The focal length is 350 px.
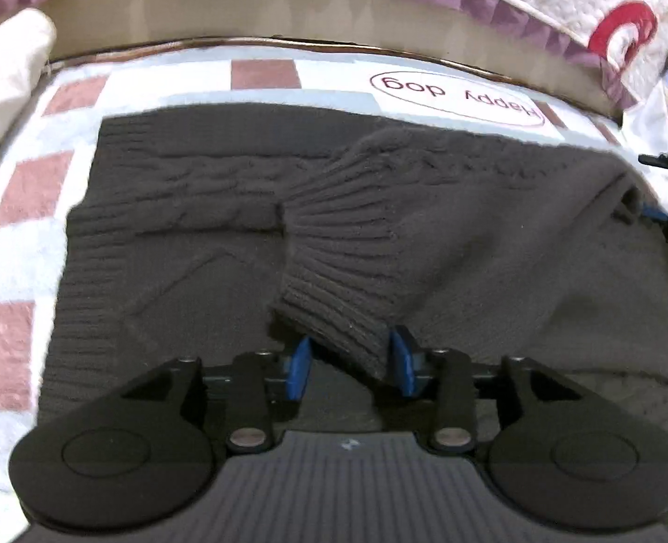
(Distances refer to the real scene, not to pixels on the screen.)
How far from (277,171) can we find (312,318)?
116mm

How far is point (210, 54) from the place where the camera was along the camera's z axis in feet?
1.010

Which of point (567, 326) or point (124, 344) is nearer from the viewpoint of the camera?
point (124, 344)

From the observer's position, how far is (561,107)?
0.459 m

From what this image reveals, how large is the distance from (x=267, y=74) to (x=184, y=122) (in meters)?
0.121

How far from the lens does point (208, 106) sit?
0.237m

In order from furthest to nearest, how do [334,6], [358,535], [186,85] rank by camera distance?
1. [334,6]
2. [186,85]
3. [358,535]

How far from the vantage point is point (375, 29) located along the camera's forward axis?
361mm

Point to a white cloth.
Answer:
[9,74]

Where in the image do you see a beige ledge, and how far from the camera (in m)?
(251, 13), 0.314 m

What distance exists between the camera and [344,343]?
0.135 metres

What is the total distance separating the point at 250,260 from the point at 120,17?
1.165 feet

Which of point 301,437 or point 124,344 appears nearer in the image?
point 301,437

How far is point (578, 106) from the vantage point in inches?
19.53

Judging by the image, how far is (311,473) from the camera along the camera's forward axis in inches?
2.08

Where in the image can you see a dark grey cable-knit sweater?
(181, 228)

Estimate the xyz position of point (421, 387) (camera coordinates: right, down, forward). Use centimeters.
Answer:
(2.5, 3.4, 9.7)

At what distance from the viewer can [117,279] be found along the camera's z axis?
16.2 centimetres

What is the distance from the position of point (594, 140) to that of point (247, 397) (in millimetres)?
617

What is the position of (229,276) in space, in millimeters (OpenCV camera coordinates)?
(-53, 3, 175)
